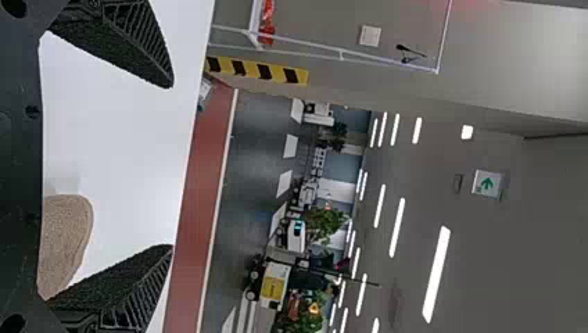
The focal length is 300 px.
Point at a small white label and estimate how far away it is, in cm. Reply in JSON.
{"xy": [488, 179], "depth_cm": 276.5}
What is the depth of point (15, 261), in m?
0.10
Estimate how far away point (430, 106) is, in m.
2.12
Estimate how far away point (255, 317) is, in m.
6.48
